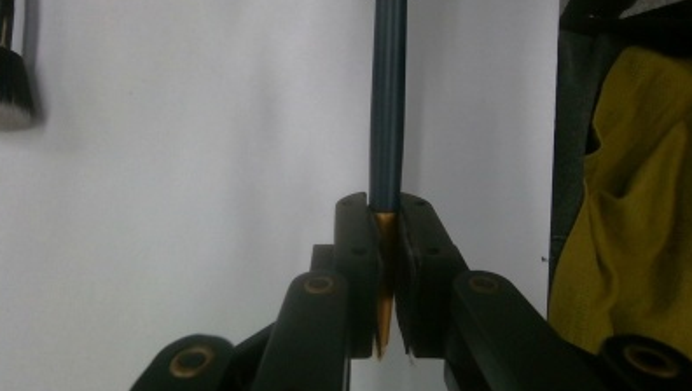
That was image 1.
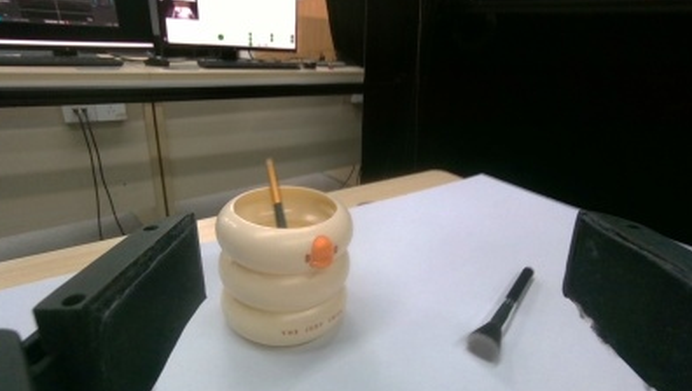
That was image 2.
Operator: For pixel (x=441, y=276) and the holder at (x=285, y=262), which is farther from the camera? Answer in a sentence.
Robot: Between pixel (x=441, y=276) and the holder at (x=285, y=262), the one lying at greater depth is pixel (x=441, y=276).
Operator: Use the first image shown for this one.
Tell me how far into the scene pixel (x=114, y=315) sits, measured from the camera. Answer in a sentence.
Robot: The distance between the lens and pixel (x=114, y=315) is 139 millimeters.
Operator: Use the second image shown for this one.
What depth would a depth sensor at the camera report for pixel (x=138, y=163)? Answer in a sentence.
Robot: Pixel (x=138, y=163) lies at roughly 1349 millimeters from the camera.
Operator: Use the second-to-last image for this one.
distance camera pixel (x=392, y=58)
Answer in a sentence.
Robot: Relative to the camera, pixel (x=392, y=58) sits at a depth of 88 millimeters.
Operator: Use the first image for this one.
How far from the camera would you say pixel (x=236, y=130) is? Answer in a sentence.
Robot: The depth of pixel (x=236, y=130) is 159 millimeters.
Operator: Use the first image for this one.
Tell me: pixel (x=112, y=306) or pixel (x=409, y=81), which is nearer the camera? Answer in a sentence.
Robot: Depth-wise, of pixel (x=112, y=306) and pixel (x=409, y=81), the nearer is pixel (x=112, y=306).
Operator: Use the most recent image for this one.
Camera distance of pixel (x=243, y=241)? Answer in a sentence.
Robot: From the look of it, pixel (x=243, y=241) is 253 millimeters from the camera.
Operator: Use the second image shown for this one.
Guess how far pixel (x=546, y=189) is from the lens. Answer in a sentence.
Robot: From the lens, pixel (x=546, y=189) is about 1238 millimeters away.
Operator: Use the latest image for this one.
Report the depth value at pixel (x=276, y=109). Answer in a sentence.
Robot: Relative to the camera, pixel (x=276, y=109) sits at a depth of 1657 millimeters.
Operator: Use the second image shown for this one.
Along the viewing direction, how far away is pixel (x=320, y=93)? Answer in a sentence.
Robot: The image puts pixel (x=320, y=93) at a depth of 1296 millimeters.
